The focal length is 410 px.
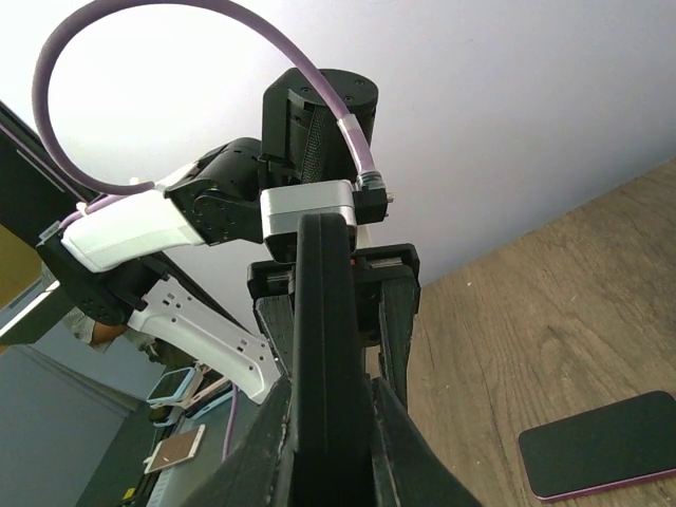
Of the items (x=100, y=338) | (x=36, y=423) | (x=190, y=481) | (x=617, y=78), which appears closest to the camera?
(x=617, y=78)

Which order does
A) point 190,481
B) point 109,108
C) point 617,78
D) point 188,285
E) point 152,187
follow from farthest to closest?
1. point 188,285
2. point 190,481
3. point 109,108
4. point 617,78
5. point 152,187

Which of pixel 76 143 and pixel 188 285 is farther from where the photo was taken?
pixel 188 285

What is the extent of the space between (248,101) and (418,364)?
48.7cm

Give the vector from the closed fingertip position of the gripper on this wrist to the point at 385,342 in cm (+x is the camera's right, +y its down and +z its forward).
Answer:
(2.4, 1.2, 11.9)

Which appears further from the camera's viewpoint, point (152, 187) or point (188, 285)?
point (188, 285)

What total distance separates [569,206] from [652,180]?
139 mm

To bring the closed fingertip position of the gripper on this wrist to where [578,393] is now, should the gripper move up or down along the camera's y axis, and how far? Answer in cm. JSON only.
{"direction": "down", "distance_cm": 11.5}

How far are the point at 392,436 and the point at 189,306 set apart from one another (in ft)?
1.564

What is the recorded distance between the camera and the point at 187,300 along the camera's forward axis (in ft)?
1.651

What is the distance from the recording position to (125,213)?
38.0cm

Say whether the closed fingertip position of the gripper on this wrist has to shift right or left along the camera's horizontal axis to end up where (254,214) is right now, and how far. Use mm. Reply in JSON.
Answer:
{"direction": "left", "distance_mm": 61}

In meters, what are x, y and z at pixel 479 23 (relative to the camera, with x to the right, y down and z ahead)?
(0.203, -0.326, 0.580)

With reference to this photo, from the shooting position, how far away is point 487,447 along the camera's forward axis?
1.490ft

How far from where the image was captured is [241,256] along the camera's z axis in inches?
32.29

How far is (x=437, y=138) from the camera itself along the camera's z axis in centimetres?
67.1

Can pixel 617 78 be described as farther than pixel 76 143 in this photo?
No

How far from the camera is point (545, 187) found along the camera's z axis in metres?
0.703

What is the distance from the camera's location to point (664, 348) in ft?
1.352

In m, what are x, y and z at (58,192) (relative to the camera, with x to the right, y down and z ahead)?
(-0.582, -0.127, 0.856)

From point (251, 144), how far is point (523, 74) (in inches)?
18.75

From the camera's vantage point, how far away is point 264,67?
625 mm

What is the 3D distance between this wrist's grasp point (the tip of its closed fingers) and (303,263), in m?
0.034

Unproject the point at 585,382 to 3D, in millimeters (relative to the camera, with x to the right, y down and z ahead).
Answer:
(268, 139, 438)

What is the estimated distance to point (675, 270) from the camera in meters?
0.466

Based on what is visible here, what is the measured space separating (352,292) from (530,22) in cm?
65.1

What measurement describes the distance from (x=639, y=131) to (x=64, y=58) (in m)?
0.912
